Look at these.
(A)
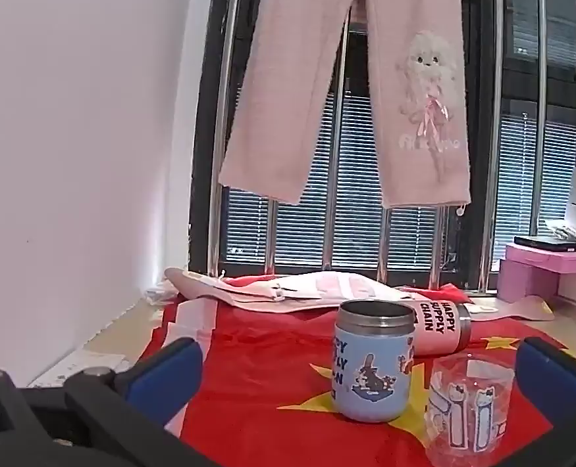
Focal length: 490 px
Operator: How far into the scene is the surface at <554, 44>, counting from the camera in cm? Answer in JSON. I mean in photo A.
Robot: {"result_cm": 114.4}
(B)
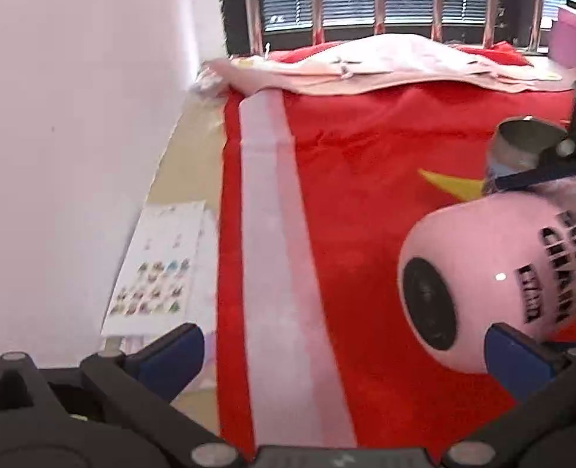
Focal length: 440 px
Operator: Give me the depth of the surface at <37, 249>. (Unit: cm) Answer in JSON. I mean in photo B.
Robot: {"result_cm": 27.2}
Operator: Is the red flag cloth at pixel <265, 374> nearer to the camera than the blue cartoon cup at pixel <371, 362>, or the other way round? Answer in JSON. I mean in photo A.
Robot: {"result": "blue cartoon cup"}
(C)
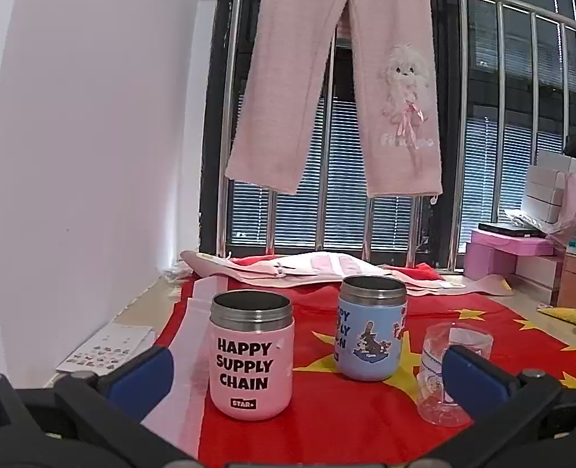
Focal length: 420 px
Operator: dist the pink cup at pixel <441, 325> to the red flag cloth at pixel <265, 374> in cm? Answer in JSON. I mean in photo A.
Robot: {"result_cm": 26.1}
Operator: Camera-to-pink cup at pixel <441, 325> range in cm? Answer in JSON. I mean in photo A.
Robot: {"result_cm": 67.4}
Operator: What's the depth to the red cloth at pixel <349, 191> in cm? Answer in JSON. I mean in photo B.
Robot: {"result_cm": 48.3}
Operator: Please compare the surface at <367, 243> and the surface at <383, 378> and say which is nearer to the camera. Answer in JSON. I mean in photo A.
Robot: {"result": "surface at <383, 378>"}
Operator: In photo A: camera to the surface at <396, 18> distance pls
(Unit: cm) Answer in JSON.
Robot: {"result_cm": 103.4}
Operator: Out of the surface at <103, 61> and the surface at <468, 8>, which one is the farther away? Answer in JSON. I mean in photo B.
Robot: {"result": "surface at <468, 8>"}
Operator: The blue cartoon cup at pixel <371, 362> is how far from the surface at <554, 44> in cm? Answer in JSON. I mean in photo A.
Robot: {"result_cm": 113.9}
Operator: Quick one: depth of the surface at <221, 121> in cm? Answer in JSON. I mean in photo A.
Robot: {"result_cm": 110.4}
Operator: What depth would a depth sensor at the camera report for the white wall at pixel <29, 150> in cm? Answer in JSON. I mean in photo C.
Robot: {"result_cm": 37.6}
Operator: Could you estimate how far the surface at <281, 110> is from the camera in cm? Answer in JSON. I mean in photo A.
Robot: {"result_cm": 101.6}
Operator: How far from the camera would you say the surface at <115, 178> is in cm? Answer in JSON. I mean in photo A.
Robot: {"result_cm": 79.5}
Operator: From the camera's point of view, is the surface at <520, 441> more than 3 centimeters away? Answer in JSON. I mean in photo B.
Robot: {"result": true}
